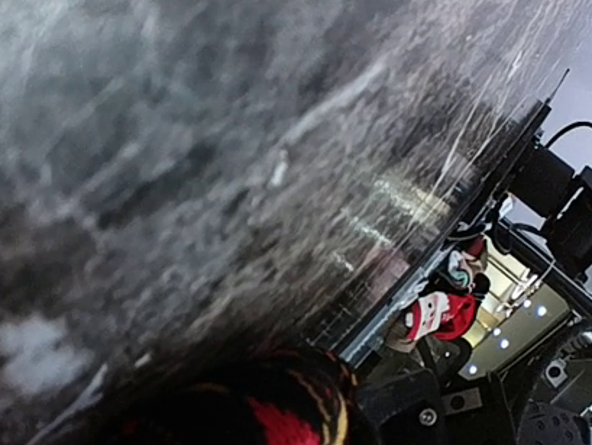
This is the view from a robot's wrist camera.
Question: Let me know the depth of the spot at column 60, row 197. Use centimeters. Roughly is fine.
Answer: 3cm

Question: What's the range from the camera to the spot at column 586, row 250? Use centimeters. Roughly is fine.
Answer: 43cm

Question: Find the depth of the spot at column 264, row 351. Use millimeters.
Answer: 114mm

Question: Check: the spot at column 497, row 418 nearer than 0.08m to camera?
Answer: no

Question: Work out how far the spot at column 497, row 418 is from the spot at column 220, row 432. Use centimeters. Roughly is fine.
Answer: 15cm

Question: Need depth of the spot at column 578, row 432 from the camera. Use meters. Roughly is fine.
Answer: 0.27m

